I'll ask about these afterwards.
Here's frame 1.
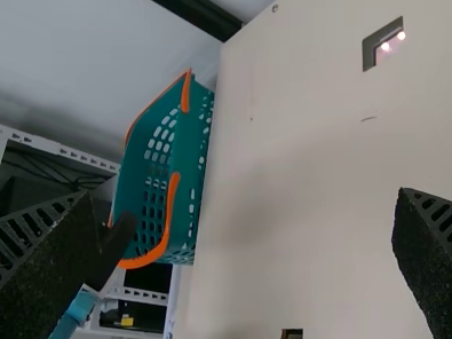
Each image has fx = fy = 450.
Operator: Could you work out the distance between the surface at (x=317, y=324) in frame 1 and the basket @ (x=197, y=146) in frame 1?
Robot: Approximately 0.438 m
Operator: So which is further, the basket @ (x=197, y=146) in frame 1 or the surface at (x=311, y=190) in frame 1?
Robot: The basket @ (x=197, y=146) in frame 1
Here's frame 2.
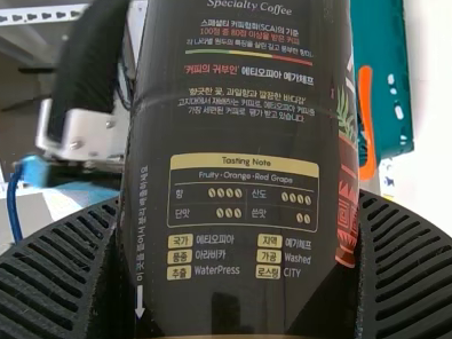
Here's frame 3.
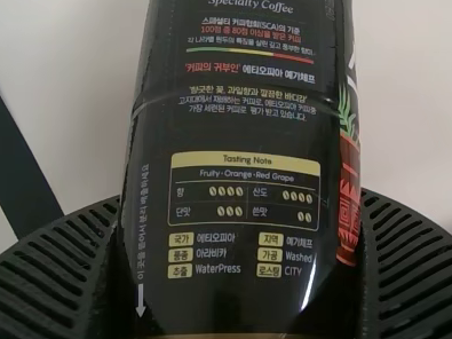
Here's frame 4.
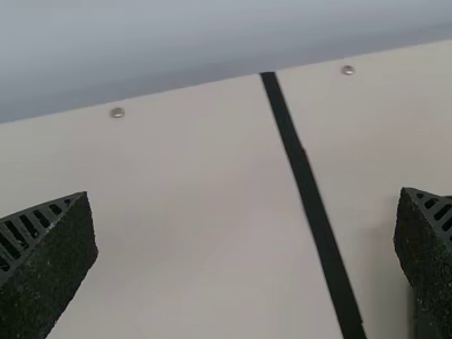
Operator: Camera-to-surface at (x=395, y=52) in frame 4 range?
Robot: Approximately 0.518 m
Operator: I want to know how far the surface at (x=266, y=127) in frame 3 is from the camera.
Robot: Approximately 0.095 m
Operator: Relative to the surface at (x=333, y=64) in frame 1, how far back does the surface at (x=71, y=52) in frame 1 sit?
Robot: Approximately 0.500 m
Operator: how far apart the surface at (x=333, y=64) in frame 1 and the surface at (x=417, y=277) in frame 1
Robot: Approximately 0.555 m
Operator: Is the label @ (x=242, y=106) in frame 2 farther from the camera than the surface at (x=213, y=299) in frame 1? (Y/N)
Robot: N
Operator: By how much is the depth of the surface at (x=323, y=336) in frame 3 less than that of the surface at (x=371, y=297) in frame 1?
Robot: 0.363 m
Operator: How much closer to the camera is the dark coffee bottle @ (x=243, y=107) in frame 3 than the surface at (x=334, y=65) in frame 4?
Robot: 0.419 m
